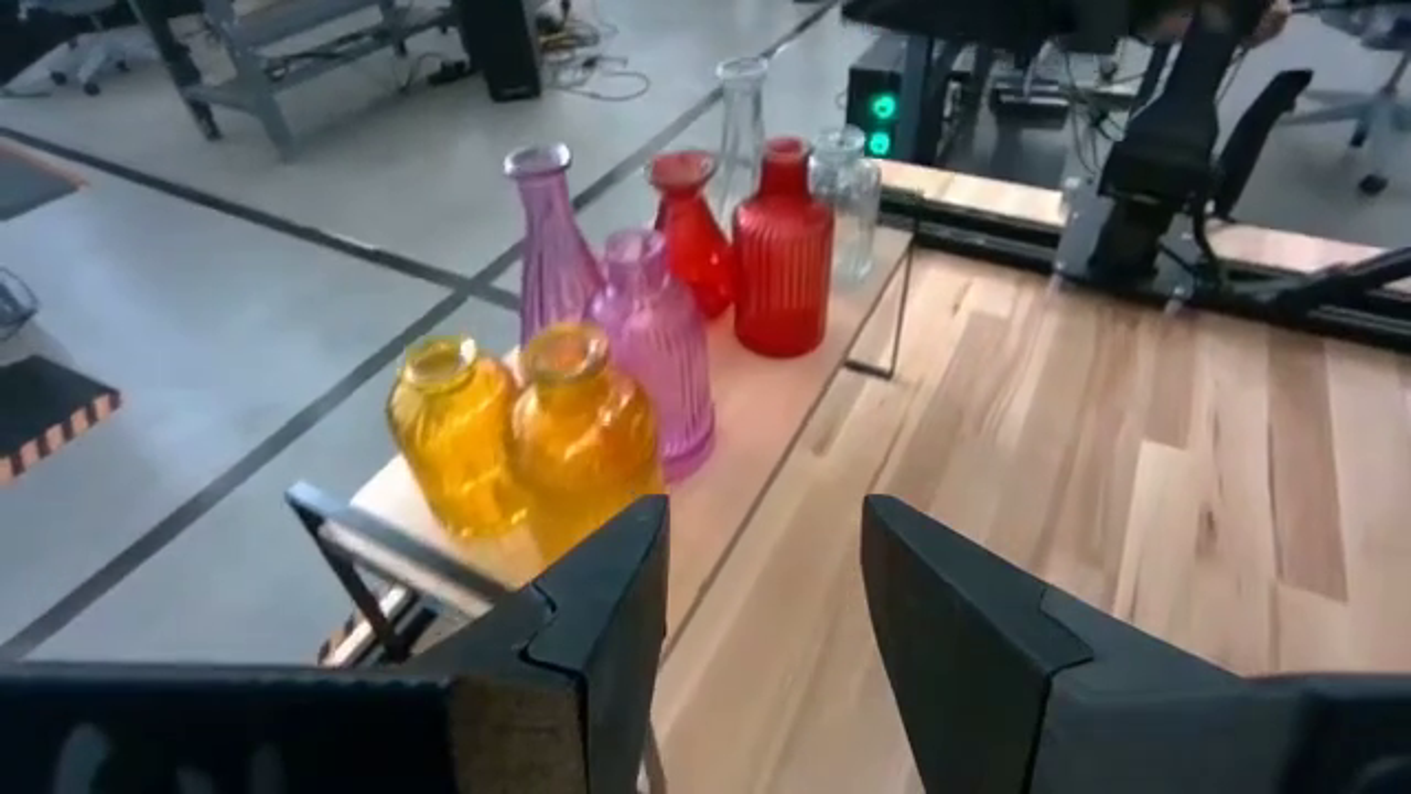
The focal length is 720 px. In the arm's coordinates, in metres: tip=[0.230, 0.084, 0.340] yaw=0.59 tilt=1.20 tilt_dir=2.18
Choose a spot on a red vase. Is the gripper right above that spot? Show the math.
Red vase: at (781, 219)
Spot straight below the gripper: below the image
Error right in the image: about 0.021 m
Error up in the image: about 0.293 m
Image right, in the arm's axes = (cos(yaw), sin(yaw)) = (cos(0.59), sin(0.59)) = (0.831, 0.556)
Image up, in the arm's axes = (-sin(yaw), cos(yaw)) = (-0.556, 0.831)
Move = error right * image right + error up * image up = 0.021 * (0.831, 0.556) + 0.293 * (-0.556, 0.831) = (-0.145, 0.255) m
Goal = tip + move = (0.230, 0.084) + (-0.145, 0.255) = (0.085, 0.339) m
Distance to move = sqrt((-0.145)^2 + 0.255^2) = 0.293 m
Lined up (within 0.02 m)? 0.293 >= 0.02, so no
